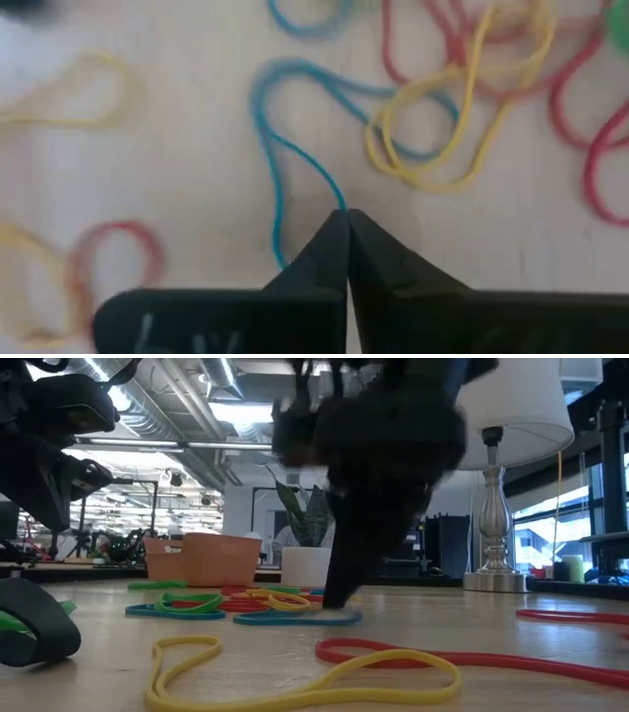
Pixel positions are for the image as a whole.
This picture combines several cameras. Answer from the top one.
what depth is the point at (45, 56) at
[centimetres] 12.7cm.
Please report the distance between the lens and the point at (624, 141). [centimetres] 11.5cm.
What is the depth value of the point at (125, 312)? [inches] 1.3in.
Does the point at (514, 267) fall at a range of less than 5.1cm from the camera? Nope.
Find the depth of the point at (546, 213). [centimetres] 11.7cm.
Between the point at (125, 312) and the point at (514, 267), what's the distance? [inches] 5.0in.
